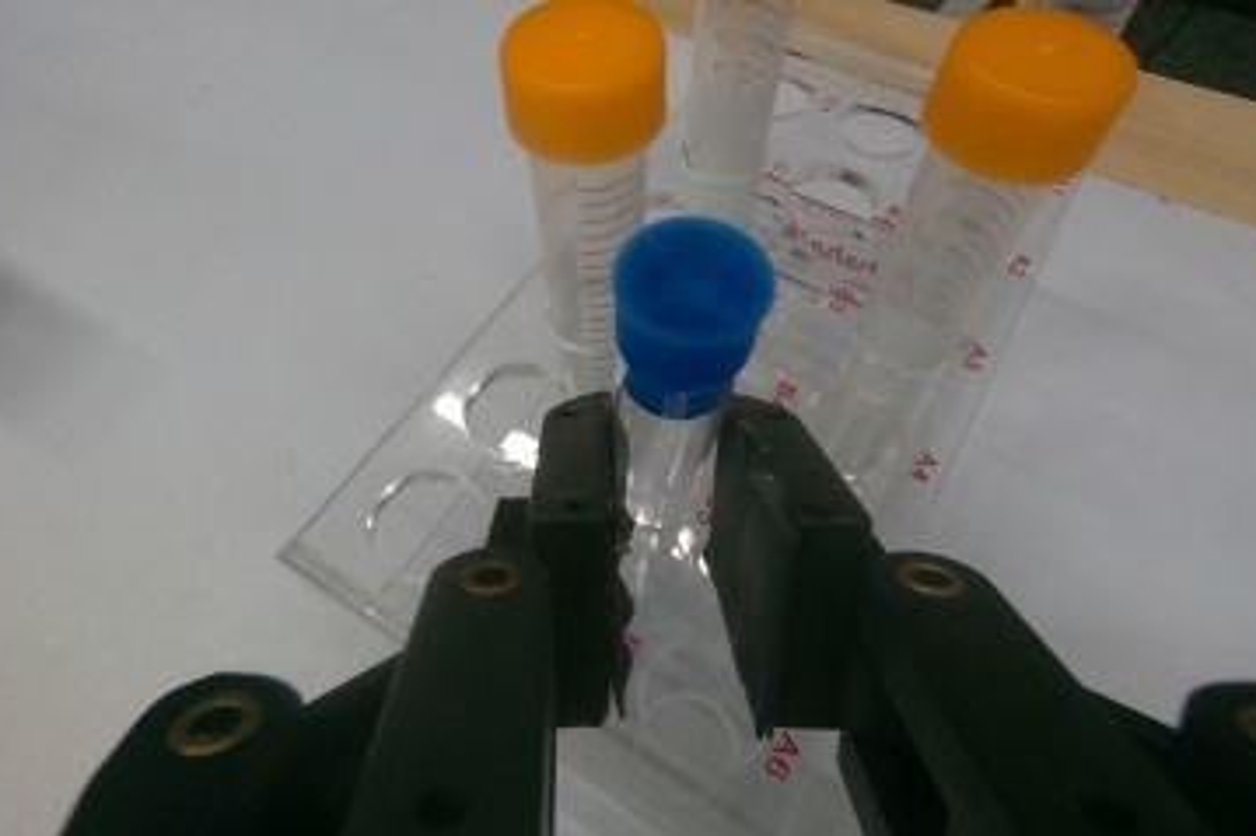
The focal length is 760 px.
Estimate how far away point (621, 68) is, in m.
0.090
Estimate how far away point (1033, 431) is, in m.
0.201
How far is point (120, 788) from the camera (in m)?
0.051
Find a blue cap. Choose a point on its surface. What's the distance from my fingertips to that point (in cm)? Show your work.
Where the fingertips would meet: pixel (650, 463), depth ≈ 11.2 cm
Blue cap: pixel (690, 274), depth ≈ 7.4 cm
Forward = object depth − fingertip depth = 7.4 − 11.2 = -3.8 cm
Right of the fingertips ≈ 0.1 cm
Down from the fingertips ≈ -2.1 cm
Distance = √(forward² + right² + down²) = √((-3.8)² + 0.1² + (-2.1)²) = 4.3 cm
